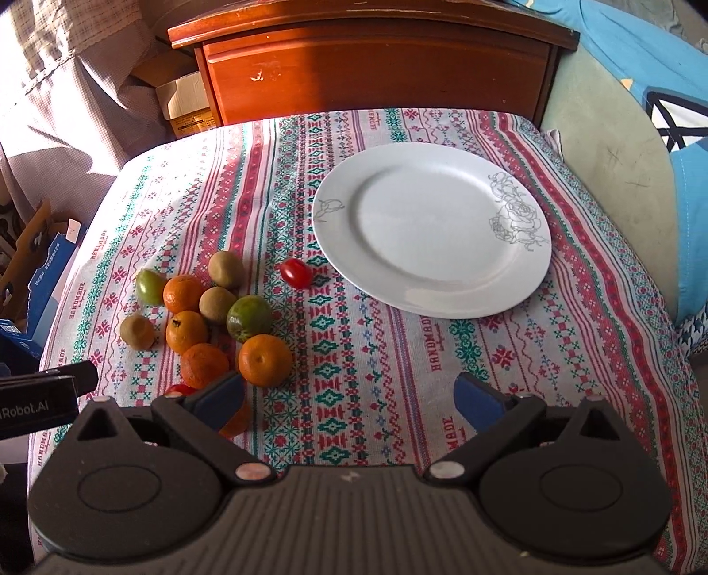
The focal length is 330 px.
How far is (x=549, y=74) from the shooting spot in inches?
11.91

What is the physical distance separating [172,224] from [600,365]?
1.296 ft

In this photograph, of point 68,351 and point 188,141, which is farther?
point 188,141

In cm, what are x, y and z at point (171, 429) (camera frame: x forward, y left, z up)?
(6.8, 4.4, -3.3)

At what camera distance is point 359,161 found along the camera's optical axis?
30.0cm

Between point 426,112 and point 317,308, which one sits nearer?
point 317,308

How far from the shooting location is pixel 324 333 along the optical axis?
0.221 m

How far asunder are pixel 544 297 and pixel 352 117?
0.293 m

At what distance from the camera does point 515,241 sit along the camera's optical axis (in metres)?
0.249

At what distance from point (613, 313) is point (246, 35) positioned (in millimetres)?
465

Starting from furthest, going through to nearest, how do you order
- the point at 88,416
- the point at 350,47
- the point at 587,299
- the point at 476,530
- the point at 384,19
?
the point at 350,47 → the point at 384,19 → the point at 587,299 → the point at 88,416 → the point at 476,530

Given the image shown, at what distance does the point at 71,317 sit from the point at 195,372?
0.180 metres

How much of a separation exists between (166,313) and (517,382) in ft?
0.865

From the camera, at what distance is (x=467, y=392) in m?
0.114

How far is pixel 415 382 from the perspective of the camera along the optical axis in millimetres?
198

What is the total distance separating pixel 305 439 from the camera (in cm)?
18.1

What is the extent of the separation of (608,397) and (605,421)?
16.6 centimetres

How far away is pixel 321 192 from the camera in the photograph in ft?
0.900

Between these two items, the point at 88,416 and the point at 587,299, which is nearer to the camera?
the point at 88,416

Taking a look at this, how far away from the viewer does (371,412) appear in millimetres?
190

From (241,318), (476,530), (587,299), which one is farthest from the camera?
(587,299)

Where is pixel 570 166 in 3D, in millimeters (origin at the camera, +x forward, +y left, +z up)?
(332, -286, 169)

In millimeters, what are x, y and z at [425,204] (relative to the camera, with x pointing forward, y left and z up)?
(279, -68, 82)
